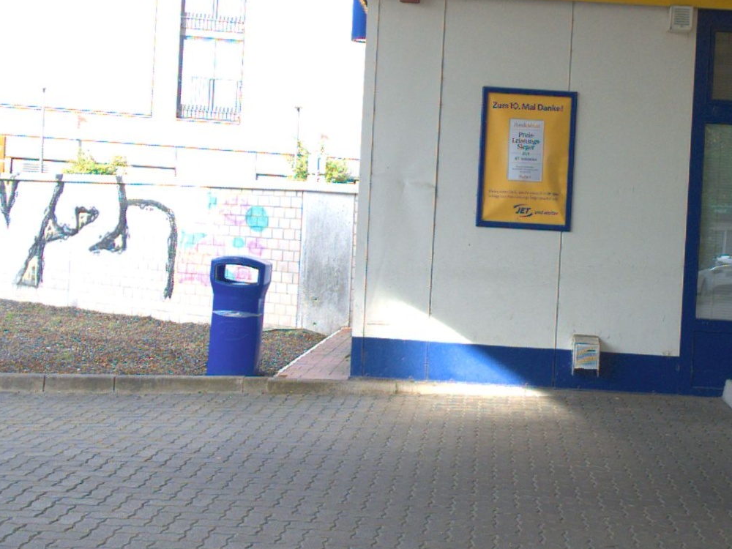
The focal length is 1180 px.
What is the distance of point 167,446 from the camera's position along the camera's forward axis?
7557mm

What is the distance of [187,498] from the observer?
20.6 feet

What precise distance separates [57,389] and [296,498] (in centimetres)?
383

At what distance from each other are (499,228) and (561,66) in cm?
129

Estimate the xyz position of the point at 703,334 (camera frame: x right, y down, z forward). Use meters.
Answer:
(2.64, 0.45, 9.08)

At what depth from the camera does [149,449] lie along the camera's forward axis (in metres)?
7.36

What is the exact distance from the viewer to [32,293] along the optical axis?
58.3 feet

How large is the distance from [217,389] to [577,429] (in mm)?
2974

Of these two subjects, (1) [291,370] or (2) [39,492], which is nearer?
(2) [39,492]

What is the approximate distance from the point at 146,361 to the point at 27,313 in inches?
239

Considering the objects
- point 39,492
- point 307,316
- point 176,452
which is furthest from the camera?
point 307,316

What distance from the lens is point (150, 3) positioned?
39.6 metres

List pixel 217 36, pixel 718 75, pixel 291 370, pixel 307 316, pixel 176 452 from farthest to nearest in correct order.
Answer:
pixel 217 36 → pixel 307 316 → pixel 291 370 → pixel 718 75 → pixel 176 452

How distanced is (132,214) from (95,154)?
952 inches

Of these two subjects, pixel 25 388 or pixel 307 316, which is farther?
pixel 307 316

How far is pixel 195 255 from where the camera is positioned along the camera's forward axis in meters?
15.5

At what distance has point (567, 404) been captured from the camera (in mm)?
8846

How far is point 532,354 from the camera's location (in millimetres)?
9224

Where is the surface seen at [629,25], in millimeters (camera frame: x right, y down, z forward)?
(2052, -1851, 9049)

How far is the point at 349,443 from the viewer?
748 centimetres

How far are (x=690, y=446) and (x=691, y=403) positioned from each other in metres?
1.53

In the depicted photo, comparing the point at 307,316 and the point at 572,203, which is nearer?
the point at 572,203

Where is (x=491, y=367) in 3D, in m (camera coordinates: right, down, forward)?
(0.99, 0.70, 9.25)
